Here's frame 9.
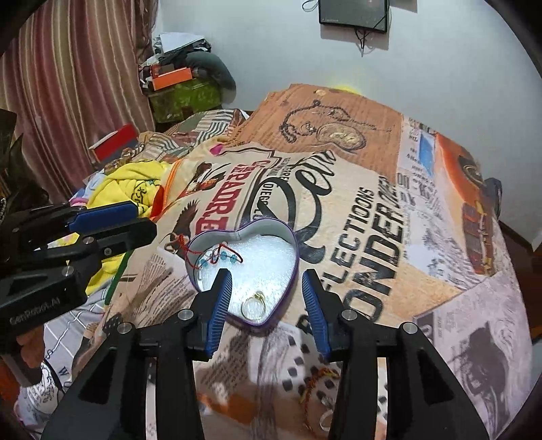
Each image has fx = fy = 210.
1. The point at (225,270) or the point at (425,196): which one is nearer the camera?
The point at (225,270)
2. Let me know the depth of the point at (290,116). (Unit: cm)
50.8 cm
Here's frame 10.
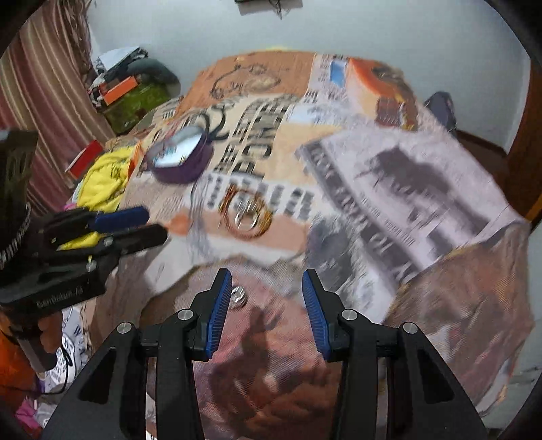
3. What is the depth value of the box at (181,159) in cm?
25.5 cm
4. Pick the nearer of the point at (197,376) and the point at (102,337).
The point at (197,376)
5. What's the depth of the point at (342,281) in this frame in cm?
16.1 cm
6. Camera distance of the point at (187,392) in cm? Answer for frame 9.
4.2 cm
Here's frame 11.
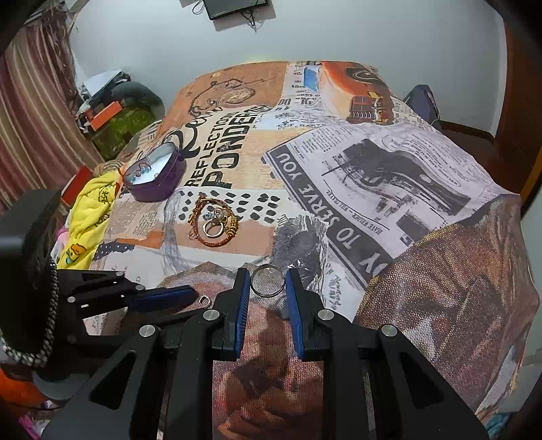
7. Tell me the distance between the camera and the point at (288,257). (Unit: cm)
18.3 cm
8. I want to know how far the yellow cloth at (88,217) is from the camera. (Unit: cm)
43.4 cm
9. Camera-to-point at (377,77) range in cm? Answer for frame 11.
48.9 cm
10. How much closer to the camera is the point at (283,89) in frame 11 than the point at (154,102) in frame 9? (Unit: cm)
75.7 cm
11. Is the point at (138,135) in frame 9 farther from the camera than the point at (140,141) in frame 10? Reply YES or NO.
YES
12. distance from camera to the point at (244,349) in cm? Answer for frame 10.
13.5 cm
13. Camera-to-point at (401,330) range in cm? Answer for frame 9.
6.3 cm
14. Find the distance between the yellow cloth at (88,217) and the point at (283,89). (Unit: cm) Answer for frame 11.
67.9 cm
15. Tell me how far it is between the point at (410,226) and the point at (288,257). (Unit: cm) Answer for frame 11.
10.6 cm
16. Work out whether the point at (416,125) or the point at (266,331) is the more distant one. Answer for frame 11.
The point at (416,125)
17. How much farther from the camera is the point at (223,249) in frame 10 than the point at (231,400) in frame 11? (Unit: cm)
9.6 cm
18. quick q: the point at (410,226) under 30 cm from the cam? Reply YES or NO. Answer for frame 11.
YES
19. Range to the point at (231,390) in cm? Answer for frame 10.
11.4 cm
